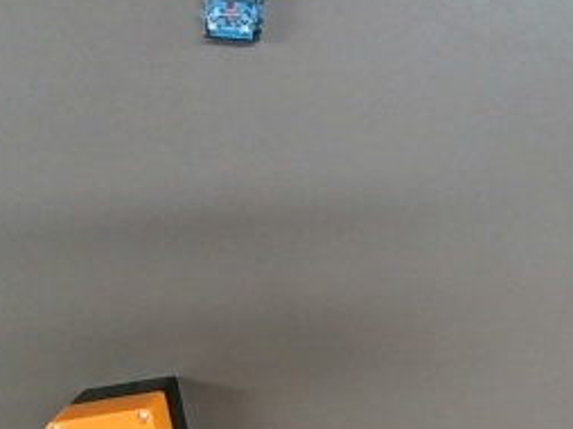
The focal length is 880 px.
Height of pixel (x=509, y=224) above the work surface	0 centimetres
